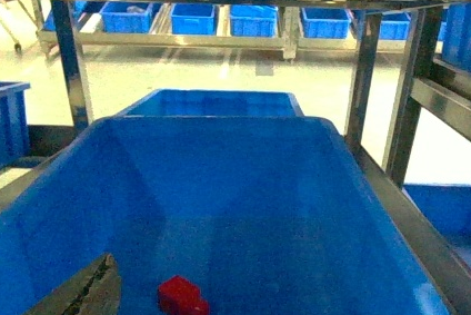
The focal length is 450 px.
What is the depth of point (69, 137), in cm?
110.7
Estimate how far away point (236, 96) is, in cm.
107.8
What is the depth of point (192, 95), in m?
1.085
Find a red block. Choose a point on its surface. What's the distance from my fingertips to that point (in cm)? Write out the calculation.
Where the fingertips would meet: pixel (298, 277), depth ≈ 10.1 cm
Red block: pixel (182, 297), depth ≈ 47.7 cm
Forward = object depth - fingertip depth = 47.7 - 10.1 = 37.6 cm
Right of the fingertips ≈ -9.1 cm
Down from the fingertips ≈ 10.7 cm
Total distance = √(forward² + right² + down²) = √(37.6² + (-9.1)² + 10.7²) = 40.1 cm
